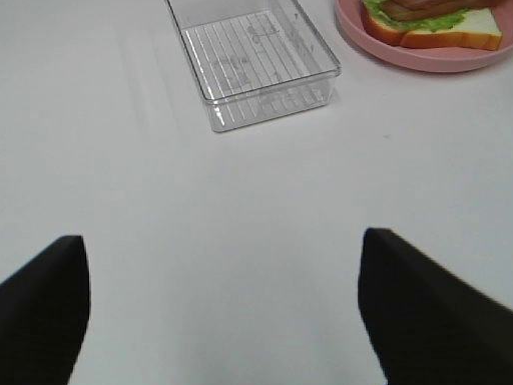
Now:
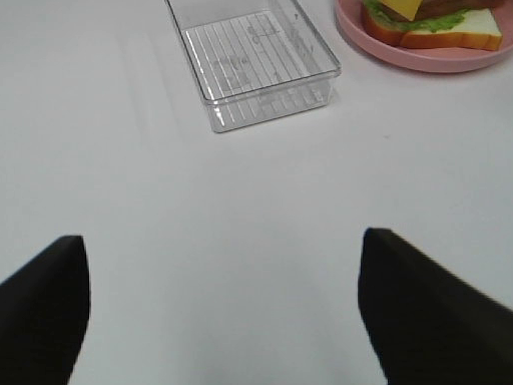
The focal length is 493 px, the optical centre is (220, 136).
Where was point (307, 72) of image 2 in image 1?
[307, 72]
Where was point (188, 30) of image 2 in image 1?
[188, 30]
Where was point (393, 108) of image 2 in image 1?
[393, 108]
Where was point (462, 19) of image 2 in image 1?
[462, 19]
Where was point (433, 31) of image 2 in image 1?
[433, 31]
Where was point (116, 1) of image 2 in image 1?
[116, 1]
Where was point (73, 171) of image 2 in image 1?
[73, 171]
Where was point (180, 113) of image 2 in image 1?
[180, 113]
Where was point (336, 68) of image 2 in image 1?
[336, 68]
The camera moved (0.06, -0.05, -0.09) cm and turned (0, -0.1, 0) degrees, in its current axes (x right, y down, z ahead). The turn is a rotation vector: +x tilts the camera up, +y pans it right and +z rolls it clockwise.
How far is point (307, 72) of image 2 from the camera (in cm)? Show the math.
Same point in image 1: (307, 72)
Lens distortion: small
Corrected for the turn = (307, 72) rotated by (0, 0.1, 0) degrees = (308, 72)
Disparity in x = 308 - 307 = 1 px, too small to triangulate
Estimated depth ≈ 52.8 cm
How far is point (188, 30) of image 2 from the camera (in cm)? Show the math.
Same point in image 1: (188, 30)
Lens distortion: small
Corrected for the turn = (188, 30) rotated by (0, 0.1, 0) degrees = (189, 30)
Disparity in x = 189 - 188 = 1 px, too small to triangulate
Estimated depth ≈ 58.9 cm
